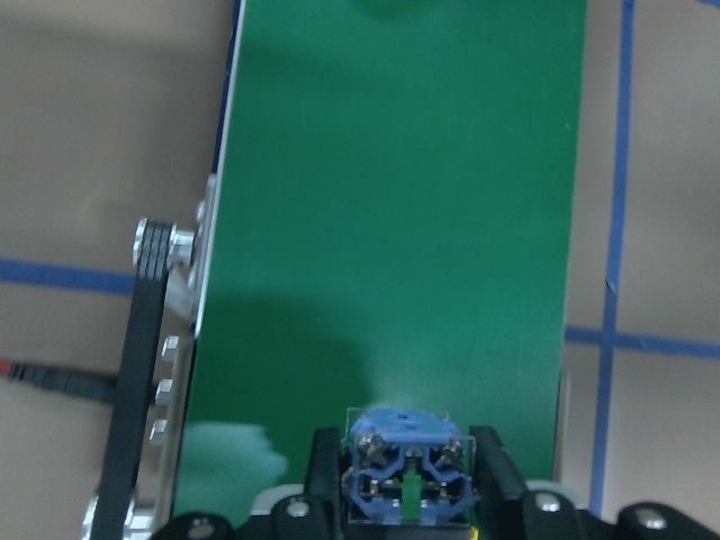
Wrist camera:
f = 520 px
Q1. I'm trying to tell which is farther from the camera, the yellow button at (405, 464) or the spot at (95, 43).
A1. The spot at (95, 43)

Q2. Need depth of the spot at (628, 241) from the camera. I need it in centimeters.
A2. Approx. 32.9 centimeters

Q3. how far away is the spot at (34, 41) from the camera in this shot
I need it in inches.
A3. Approx. 9.2 inches

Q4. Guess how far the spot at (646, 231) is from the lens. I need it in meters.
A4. Approx. 0.334 meters

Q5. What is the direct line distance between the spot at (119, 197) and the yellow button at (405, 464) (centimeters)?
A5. Approx. 18.4 centimeters

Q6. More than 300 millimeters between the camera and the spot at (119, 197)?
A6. No

